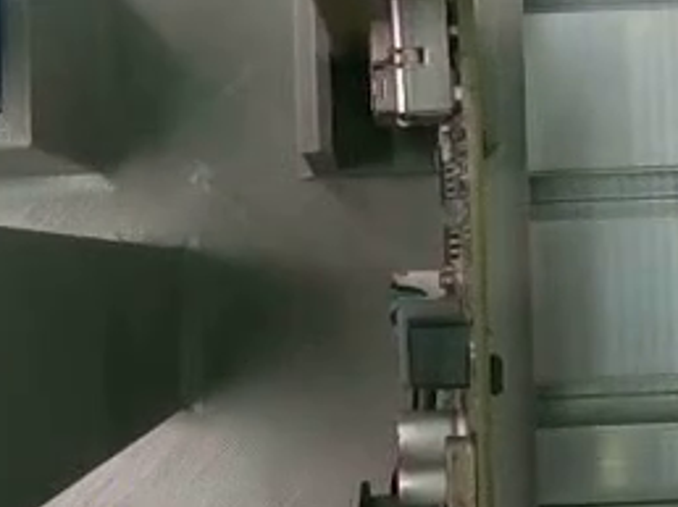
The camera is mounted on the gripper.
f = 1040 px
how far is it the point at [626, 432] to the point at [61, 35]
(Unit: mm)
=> 124 mm.
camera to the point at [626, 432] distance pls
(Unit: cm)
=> 19.5 cm.
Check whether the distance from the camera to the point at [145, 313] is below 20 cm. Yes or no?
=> Yes.
